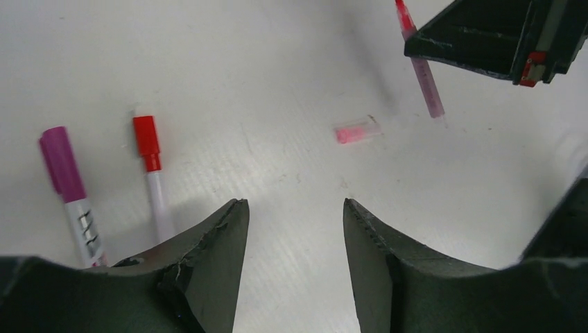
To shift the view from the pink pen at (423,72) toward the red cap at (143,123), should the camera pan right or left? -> Left.
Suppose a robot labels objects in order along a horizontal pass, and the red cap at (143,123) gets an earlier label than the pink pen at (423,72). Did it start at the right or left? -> Left.
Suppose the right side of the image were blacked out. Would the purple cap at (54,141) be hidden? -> No.
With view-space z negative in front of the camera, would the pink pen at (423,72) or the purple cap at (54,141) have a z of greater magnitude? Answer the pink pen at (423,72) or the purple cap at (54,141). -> The pink pen.
